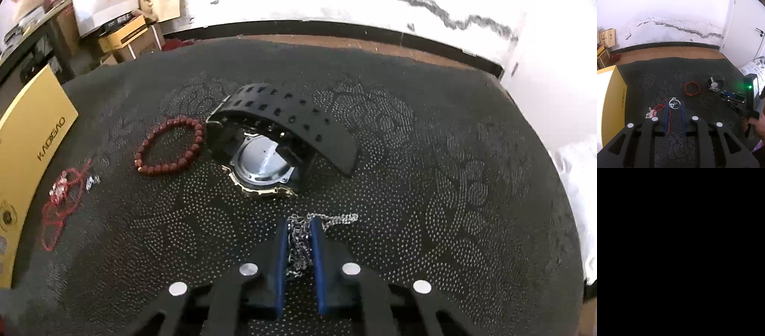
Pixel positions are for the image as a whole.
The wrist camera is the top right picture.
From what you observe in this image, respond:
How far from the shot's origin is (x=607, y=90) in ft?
0.398

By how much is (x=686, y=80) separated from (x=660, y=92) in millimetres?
113

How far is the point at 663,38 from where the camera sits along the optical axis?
4.194ft

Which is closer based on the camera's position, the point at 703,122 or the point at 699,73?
the point at 703,122

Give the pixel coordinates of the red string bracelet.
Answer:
(659, 108)

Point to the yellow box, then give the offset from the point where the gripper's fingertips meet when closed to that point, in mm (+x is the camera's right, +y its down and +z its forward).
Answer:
(612, 98), offset (-156, 2, 10)

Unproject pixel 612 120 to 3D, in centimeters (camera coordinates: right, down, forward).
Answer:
(-15.3, 8.5, 11.3)

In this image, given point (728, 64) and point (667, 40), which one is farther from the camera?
point (667, 40)

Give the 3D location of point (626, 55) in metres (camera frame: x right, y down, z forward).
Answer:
(-0.985, -0.524, 1.129)

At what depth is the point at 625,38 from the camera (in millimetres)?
1003

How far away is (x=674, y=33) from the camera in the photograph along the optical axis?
124.5 cm

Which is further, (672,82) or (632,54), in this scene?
(632,54)

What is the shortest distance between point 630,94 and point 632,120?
0.094 m

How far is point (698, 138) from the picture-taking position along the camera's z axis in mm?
54

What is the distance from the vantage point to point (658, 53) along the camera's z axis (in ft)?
4.038

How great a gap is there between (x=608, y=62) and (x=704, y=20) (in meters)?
1.940

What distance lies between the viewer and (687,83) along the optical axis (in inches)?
11.85

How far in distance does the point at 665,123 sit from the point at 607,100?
0.150 m

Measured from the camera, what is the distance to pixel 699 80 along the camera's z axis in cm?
32.3
